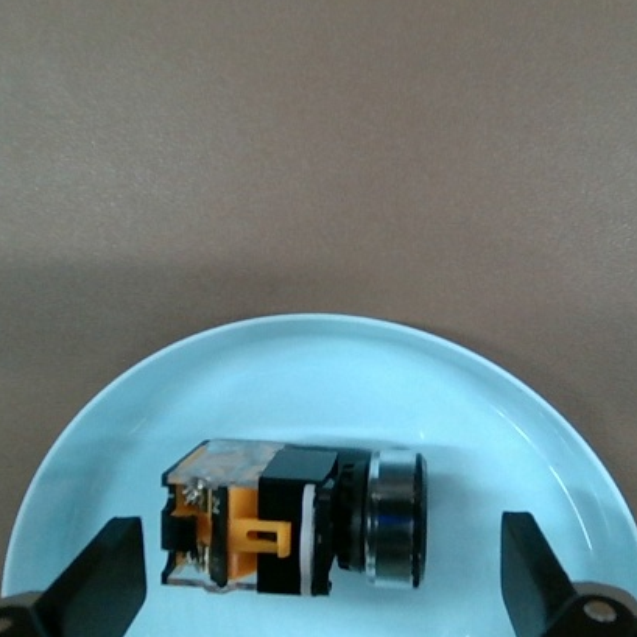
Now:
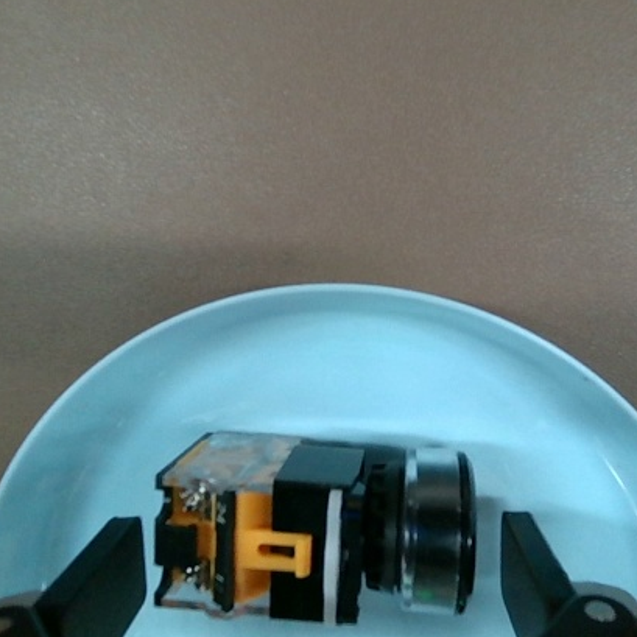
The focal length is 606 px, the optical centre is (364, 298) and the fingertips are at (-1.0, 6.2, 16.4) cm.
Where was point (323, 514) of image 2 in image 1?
[299, 504]
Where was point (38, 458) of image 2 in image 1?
[61, 464]
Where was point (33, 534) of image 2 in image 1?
[58, 531]
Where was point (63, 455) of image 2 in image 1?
[82, 461]
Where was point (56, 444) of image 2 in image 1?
[76, 452]
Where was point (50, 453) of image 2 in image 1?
[71, 460]
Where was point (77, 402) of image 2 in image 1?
[93, 417]
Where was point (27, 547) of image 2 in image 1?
[51, 542]
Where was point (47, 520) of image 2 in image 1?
[69, 518]
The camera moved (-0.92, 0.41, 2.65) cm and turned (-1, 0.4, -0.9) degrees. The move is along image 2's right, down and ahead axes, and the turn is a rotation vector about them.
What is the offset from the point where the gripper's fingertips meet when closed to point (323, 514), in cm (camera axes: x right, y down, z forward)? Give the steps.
In image 1: (299, 504)
Lens distortion: small
Without the rotation = (299, 504) rotated by (1, -0.4, 0.9) degrees = (292, 491)
Parallax in x = 292 - 323 = -31 px
Pixels from centre = 292 - 364 = -72 px
Depth = (focal length * move right - pixels from centre * move ahead) / parallax = (606 * (-0.92) - (-72) * 2.65) / (-31) = (-557.52 - (-190.8)) / (-31) = -366.72 / (-31) = 11.8 cm
Right of the camera = (x - centre x) * depth / focal length = (323 - 364) * 11.8 / 606 = -0.8 cm
Down from the camera = (y - centre y) * depth / focal length = (514 - 298) * 11.8 / 606 = 4.2 cm
Offset = (right, down, depth) - fingertips = (-0.8, 4.2, 11.8) - (-1.0, 6.2, 16.4) = (0.2, -2.0, -4.6) cm
If I closed now, would that point be between the fingertips? no
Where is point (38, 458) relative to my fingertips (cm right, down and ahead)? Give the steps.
In image 1: (61, 464)
Lens distortion: small
Without the rotation = (61, 464) rotated by (1, -0.4, 0.9) degrees = (55, 448)
Parallax in x = 55 - 38 = 17 px
Pixels from centre = 55 - 364 = -309 px
Depth = (focal length * move right - pixels from centre * move ahead) / parallax = (606 * (-0.92) - (-309) * 2.65) / 17 = (-557.52 - (-818.85)) / 17 = 261.33 / 17 = 15.4 cm
Right of the camera = (x - centre x) * depth / focal length = (38 - 364) * 15.4 / 606 = -8.3 cm
Down from the camera = (y - centre y) * depth / focal length = (458 - 298) * 15.4 / 606 = 4.1 cm
Offset = (right, down, depth) - fingertips = (-8.3, 4.1, 15.4) - (-1.0, 6.2, 16.4) = (-7.3, -2.1, -1.0) cm
If I closed now, would that point be between the fingertips? no
